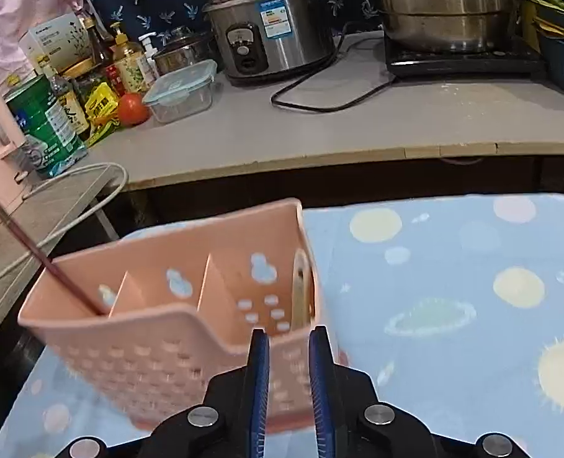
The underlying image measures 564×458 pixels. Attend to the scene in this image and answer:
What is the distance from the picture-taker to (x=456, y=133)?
1.414 ft

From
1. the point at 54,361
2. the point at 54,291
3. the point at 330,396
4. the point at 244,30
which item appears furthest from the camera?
the point at 244,30

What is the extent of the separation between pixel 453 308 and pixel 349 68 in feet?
1.893

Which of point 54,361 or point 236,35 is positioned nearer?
point 54,361

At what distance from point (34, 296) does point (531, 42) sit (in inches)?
31.33

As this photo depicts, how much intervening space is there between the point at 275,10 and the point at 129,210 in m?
0.470

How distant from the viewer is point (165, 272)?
0.782ft

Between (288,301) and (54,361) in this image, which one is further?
(54,361)

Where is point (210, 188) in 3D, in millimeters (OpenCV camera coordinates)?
(-110, -63, 587)

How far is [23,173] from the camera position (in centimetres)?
59.3

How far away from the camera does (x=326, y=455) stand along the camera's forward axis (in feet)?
0.231

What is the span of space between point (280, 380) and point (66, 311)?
0.156m

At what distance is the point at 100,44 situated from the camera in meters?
0.875

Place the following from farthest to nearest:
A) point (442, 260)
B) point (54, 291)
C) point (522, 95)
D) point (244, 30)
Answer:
point (244, 30) > point (522, 95) > point (442, 260) > point (54, 291)

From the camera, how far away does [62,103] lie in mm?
766

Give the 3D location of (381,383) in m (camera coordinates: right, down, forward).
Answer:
(0.072, 0.110, 0.253)

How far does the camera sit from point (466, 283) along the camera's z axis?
297mm

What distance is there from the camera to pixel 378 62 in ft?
2.317

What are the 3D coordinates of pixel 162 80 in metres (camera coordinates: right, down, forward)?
(-0.260, -0.325, 0.770)

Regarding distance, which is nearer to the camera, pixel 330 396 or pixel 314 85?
pixel 330 396

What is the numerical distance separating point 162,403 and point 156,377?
36 mm

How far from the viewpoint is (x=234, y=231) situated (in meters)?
0.217

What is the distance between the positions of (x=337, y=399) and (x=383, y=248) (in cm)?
29.1
